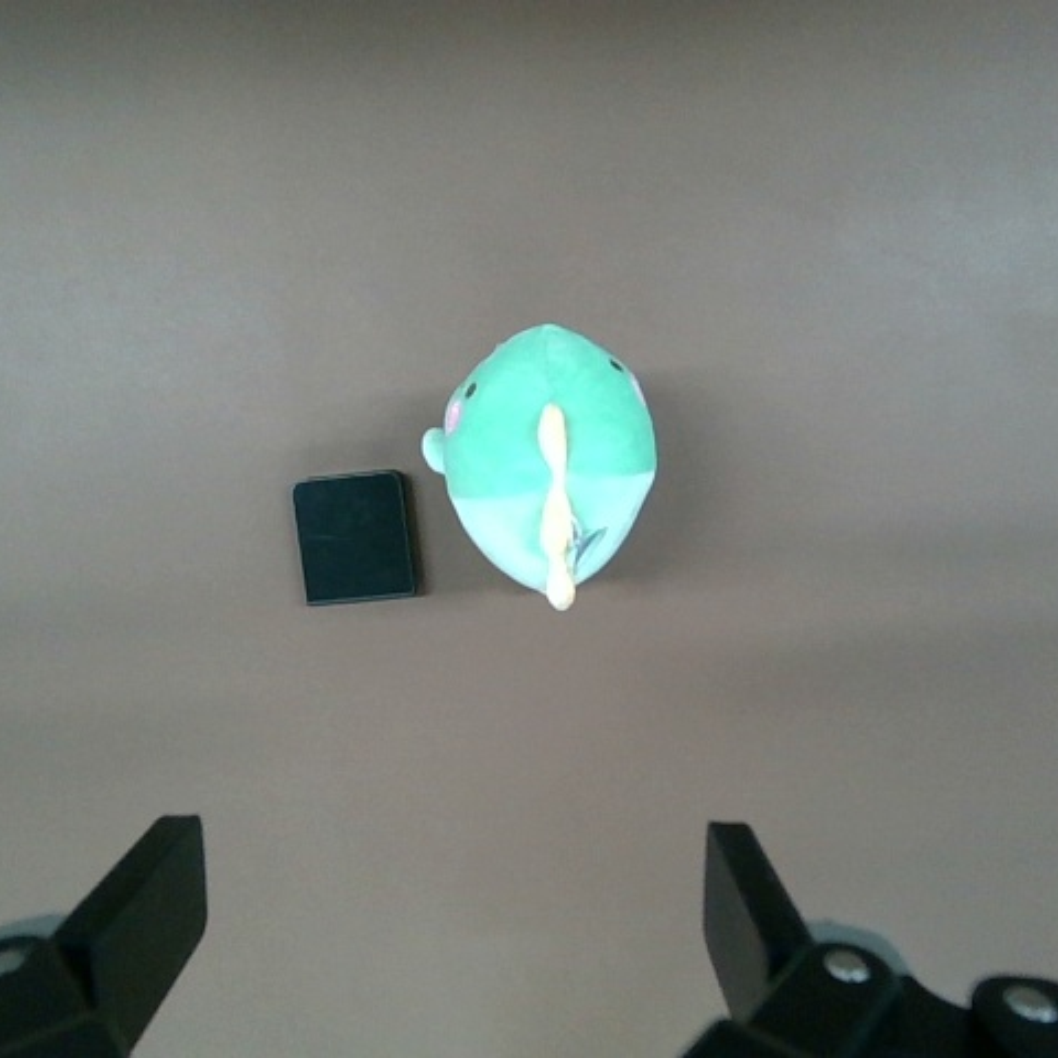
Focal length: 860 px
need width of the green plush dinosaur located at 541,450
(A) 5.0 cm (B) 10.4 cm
B

